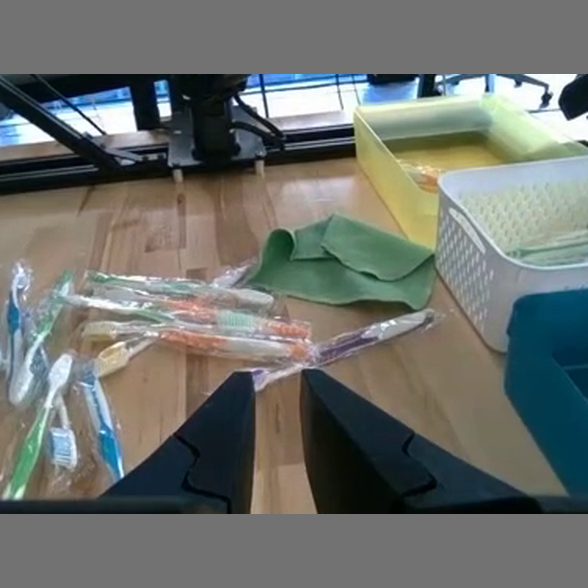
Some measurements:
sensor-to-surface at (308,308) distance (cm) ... 44.1
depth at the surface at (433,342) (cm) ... 40.7
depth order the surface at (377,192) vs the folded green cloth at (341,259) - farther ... surface at (377,192)
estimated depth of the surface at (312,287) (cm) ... 46.2
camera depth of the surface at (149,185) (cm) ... 63.7
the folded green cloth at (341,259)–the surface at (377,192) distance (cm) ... 16.2
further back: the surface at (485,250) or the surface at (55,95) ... surface at (55,95)
